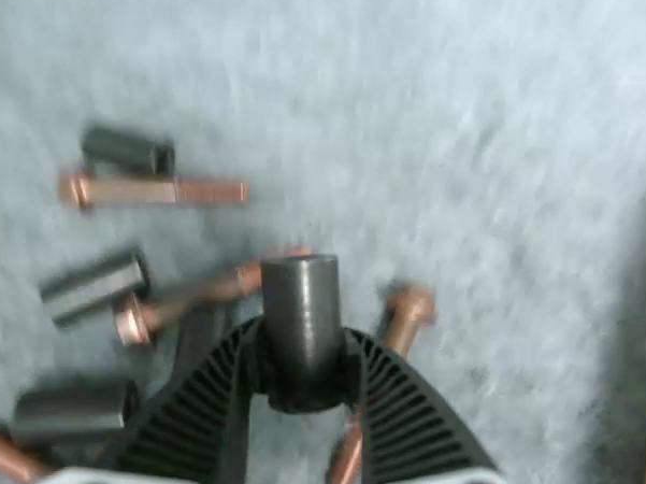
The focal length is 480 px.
- real distance the black sleeve seen at x=299, y=301 to point x=436, y=15 (inches): 8
- farther target (the black sleeve seen at x=299, y=301, point x=436, y=15): point x=436, y=15
- depth to point x=460, y=138 (inches): 9
- depth difference (point x=556, y=123 farther than point x=87, y=438) (inches): 3
